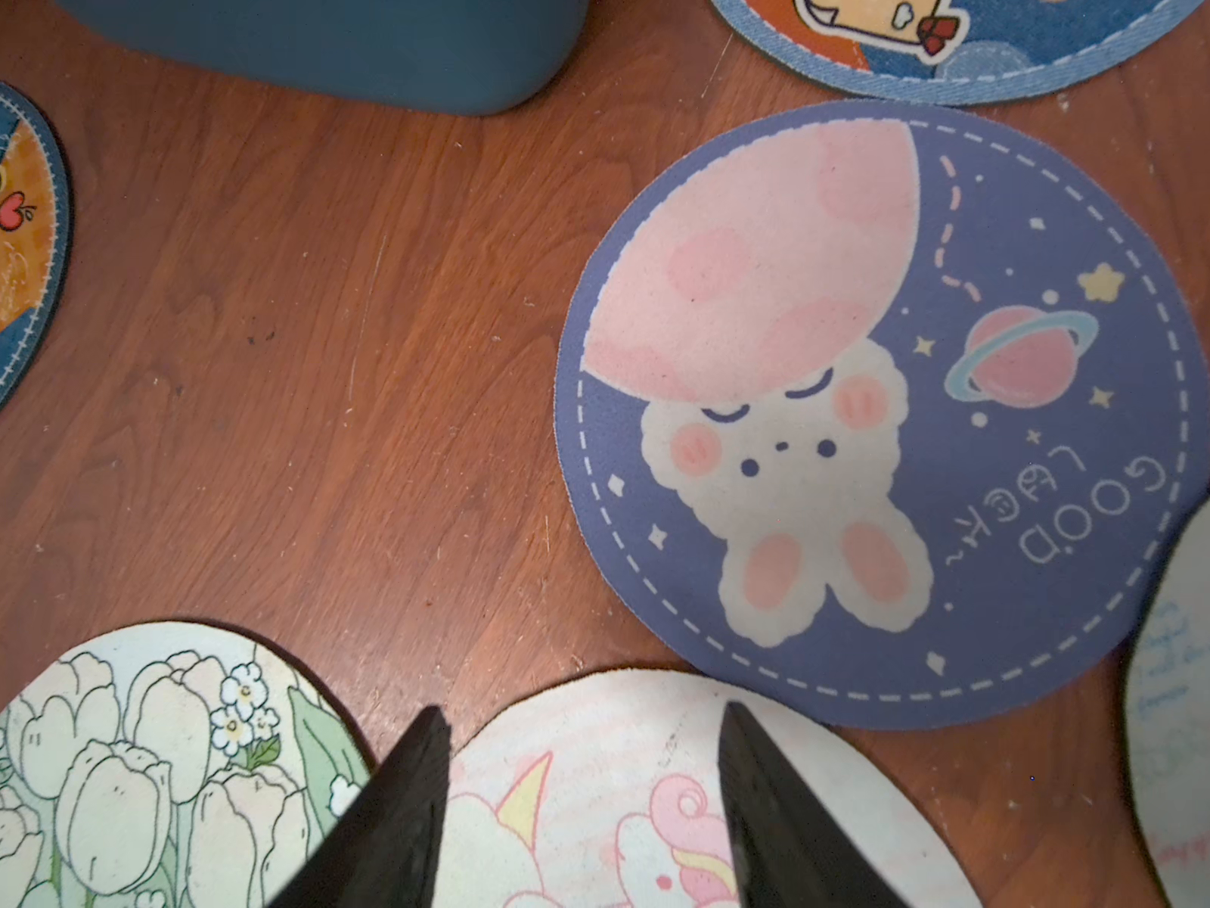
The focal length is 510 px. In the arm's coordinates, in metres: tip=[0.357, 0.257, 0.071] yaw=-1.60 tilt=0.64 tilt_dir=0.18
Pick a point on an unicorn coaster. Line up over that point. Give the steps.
Unicorn coaster: pixel (669, 834)
Spot straight below the gripper: (621, 664)
Offset right in the image ≈ 0.013 m
Offset up in the image ≈ -0.043 m
Image right, in the arm's axes = (cos(yaw), sin(yaw)) = (cos(-1.60), sin(-1.60)) = (-0.029, -1.000)
Image up, in the arm's axes = (-sin(yaw), cos(yaw)) = (1.000, -0.029)
Move = offset right × image right + offset up × image up = 0.013 × (-0.029, -1.000) + (-0.043) × (1.000, -0.029) = (-0.043, -0.012) m
Goal = tip + move = (0.357, 0.257) + (-0.043, -0.012) = (0.314, 0.245) m
Distance to move = √((-0.043)² + (-0.012)²) = 0.045 m
Lined up before the move (within 0.02 m)? 0.045 ≥ 0.02, so no
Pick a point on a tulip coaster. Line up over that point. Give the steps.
Tulip coaster: pixel (121, 769)
Spot straight below the gripper: (621, 664)
Offset right in the image ≈ -0.171 m
Offset up in the image ≈ -0.039 m
Image right, in the arm's axes = (cos(yaw), sin(yaw)) = (cos(-1.60), sin(-1.60)) = (-0.029, -1.000)
Image up, in the arm's axes = (-sin(yaw), cos(yaw)) = (1.000, -0.029)
Move = offset right × image right + offset up × image up = -0.171 × (-0.029, -1.000) + (-0.039) × (1.000, -0.029) = (-0.034, 0.172) m
Goal = tip + move = (0.357, 0.257) + (-0.034, 0.172) = (0.323, 0.429) m
Distance to move = √((-0.034)² + 0.172²) = 0.175 m
Lined up before the move (within 0.02 m)? 0.175 ≥ 0.02, so no
